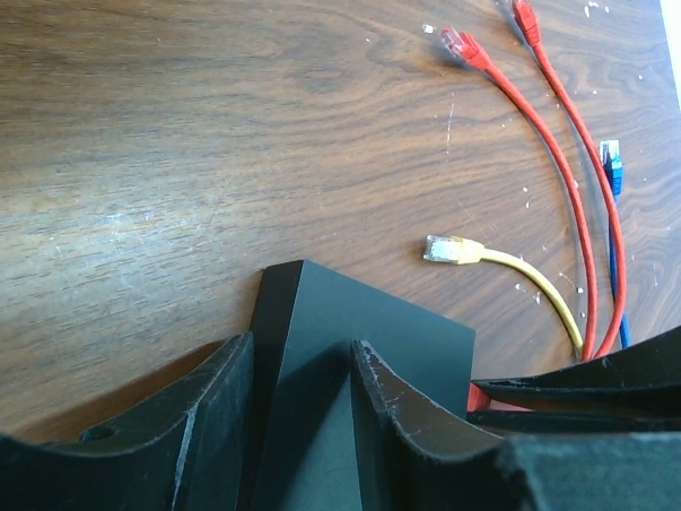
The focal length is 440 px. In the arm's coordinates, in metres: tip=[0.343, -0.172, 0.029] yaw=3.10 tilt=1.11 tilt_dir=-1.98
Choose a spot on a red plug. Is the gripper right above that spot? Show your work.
Red plug: at (531, 33)
Going straight down, the gripper lands at: (302, 347)
Gap right in the picture ≈ 0.198 m
Gap up in the picture ≈ 0.215 m
Picture right, in the arm's axes = (cos(yaw), sin(yaw)) = (cos(3.10), sin(3.10)) = (-0.999, 0.042)
Picture up, in the arm's axes = (-sin(yaw), cos(yaw)) = (-0.042, -0.999)
Move = gap right * picture right + gap up * picture up = 0.198 * (-0.999, 0.042) + 0.215 * (-0.042, -0.999) = (-0.207, -0.206) m
Goal = tip + move = (0.343, -0.172) + (-0.207, -0.206) = (0.136, -0.378) m
Length of the move = sqrt((-0.207)^2 + (-0.206)^2) = 0.292 m
Lined up (within 0.02 m)? 0.292 >= 0.02, so no
